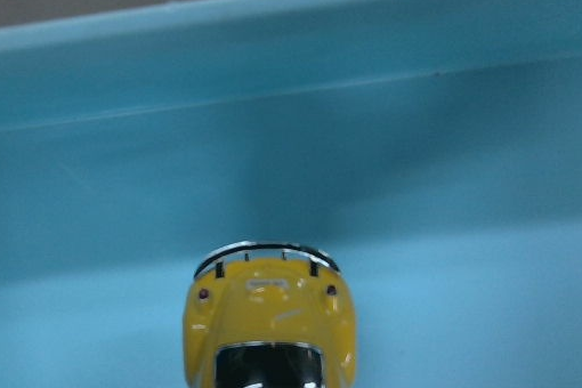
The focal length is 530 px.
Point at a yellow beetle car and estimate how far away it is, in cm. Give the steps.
Position in the image: (268, 315)
Endpoints: (186, 378), (353, 378)
Size in the image = 353 - 186 = 167 px
Physical size: about 4.5 cm
Depth = focal length * physical size / size in the image = 530 * 4.5 / 167 = 14.3 cm
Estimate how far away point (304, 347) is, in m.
0.13
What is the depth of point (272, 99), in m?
0.19
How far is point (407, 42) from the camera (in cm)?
13.6
